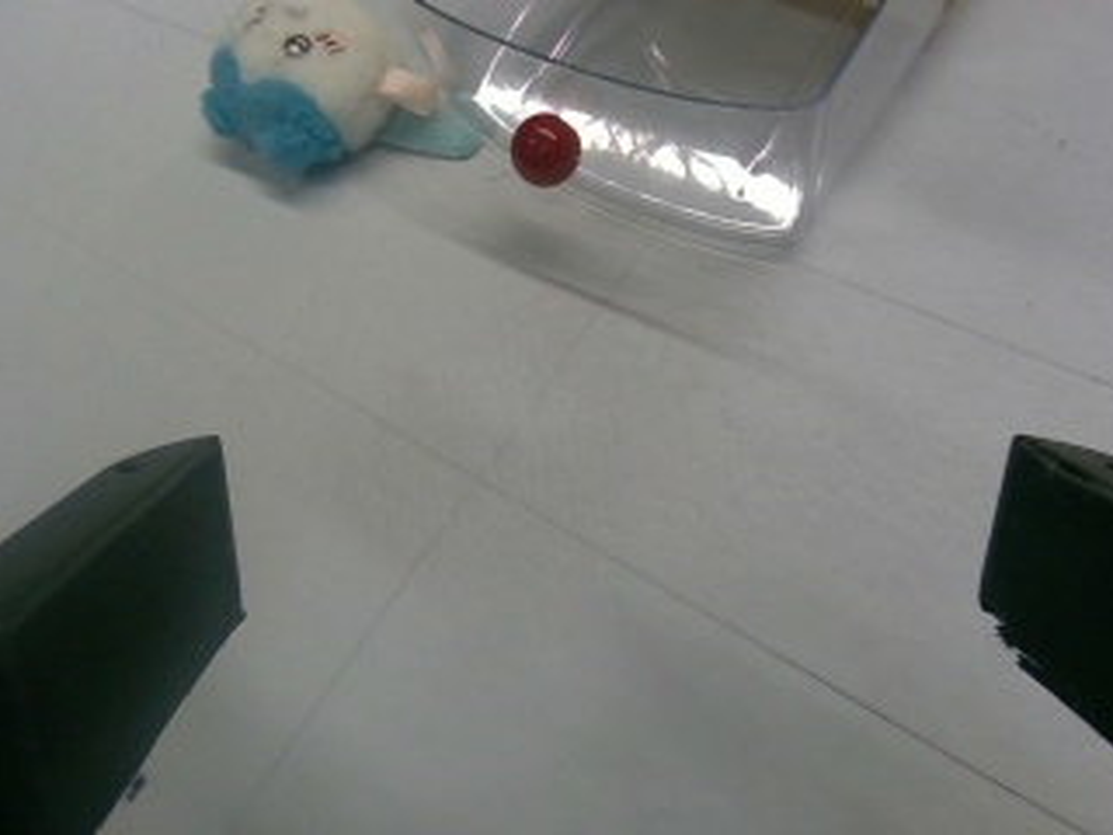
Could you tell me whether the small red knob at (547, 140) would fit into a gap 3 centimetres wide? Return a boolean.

True

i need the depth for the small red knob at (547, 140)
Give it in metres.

0.181 metres

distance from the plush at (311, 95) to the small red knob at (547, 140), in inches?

3.1 inches

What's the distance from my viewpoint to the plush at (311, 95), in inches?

8.4 inches

